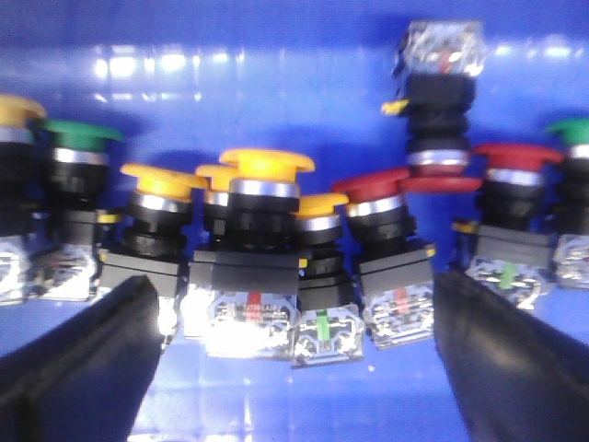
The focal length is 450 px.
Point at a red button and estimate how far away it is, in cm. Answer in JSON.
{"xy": [375, 186], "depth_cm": 20.1}
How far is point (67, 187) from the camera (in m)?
0.192
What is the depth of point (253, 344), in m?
0.172
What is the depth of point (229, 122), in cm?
22.9
